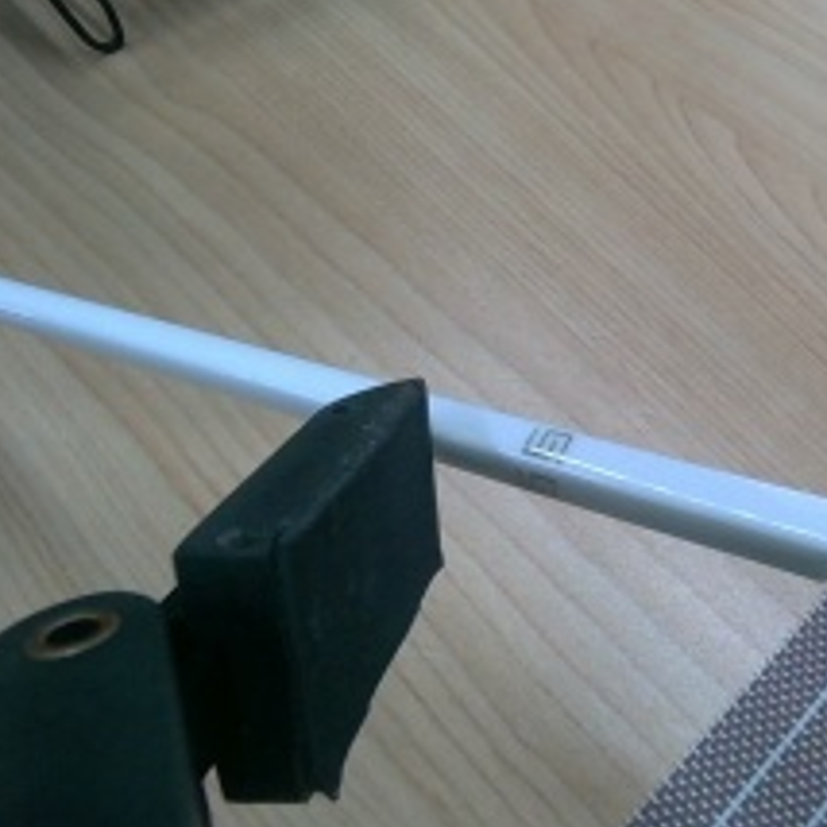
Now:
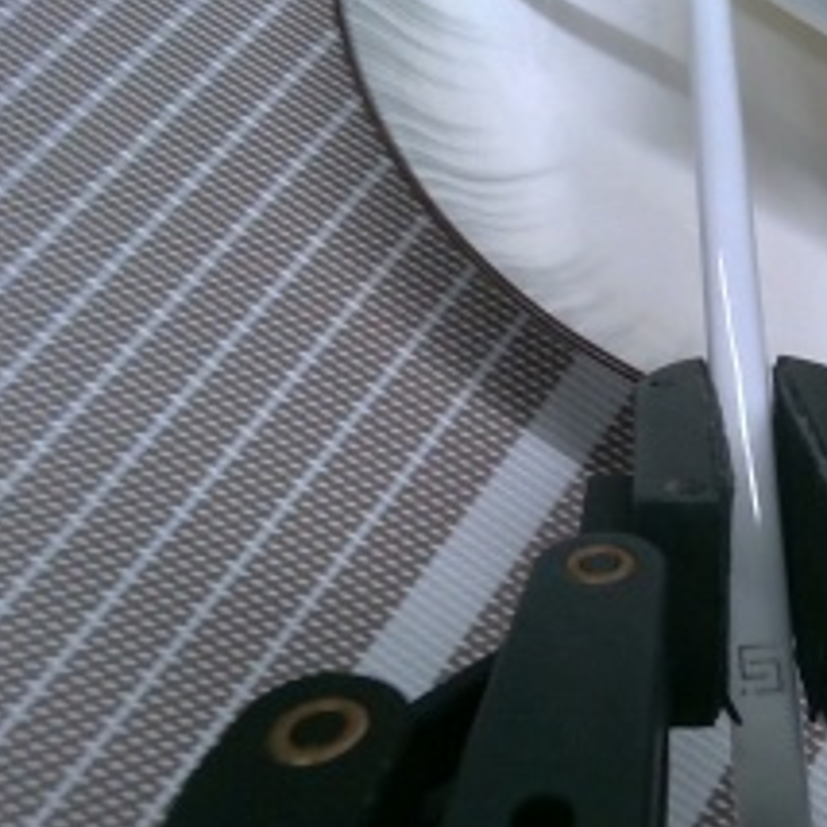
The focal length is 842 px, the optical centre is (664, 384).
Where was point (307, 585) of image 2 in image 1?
out of view
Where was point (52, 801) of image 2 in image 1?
out of view
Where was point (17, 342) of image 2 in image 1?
out of view
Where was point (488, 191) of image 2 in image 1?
out of view
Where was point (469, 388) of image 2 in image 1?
out of view
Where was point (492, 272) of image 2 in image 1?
out of view
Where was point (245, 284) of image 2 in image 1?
out of view
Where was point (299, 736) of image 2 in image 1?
on the gripper
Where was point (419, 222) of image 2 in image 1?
out of view
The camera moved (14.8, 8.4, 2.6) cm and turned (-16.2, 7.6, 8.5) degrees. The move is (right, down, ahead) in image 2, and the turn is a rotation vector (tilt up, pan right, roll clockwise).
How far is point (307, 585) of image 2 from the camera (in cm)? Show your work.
Same point in image 1: out of view, so can't triangulate
Depth ≈ 13.1 cm
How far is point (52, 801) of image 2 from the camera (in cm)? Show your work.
Same point in image 1: out of view, so can't triangulate
Depth ≈ 12.0 cm
